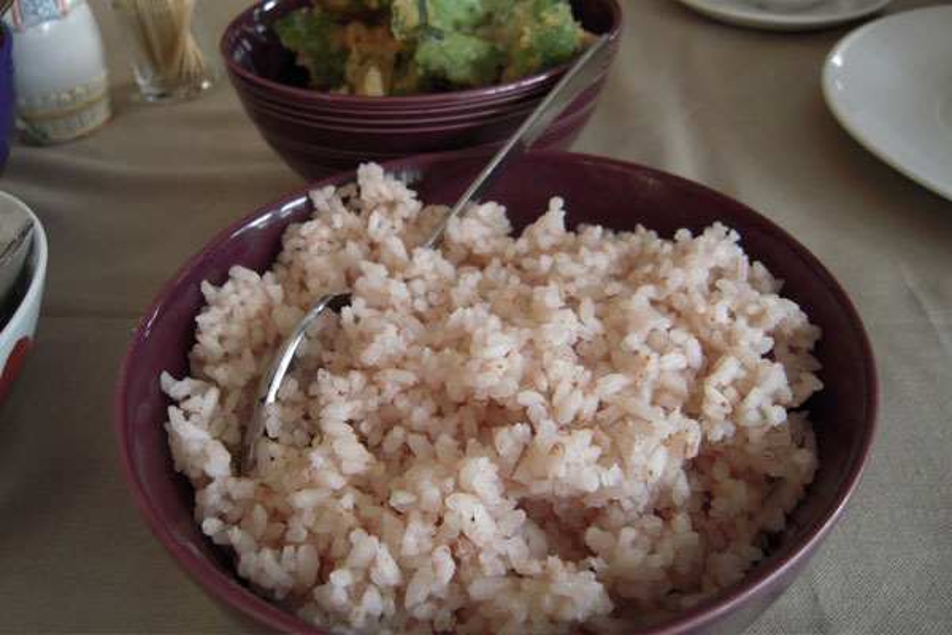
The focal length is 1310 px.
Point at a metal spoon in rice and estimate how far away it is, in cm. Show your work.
Position in the image: (473, 194)
Endpoints: (241, 470), (610, 38)
Apparent size = sqrt((610 - 241)**2 + (470 - 38)**2) = 568 px
Real size ~ 15.5 cm
Distance from the camera = focal length * real size / apparent size = 1310 * 15.5 / 568 = 35.7 cm
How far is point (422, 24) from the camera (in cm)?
37.9
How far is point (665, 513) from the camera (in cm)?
29.2
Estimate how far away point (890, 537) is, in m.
0.313
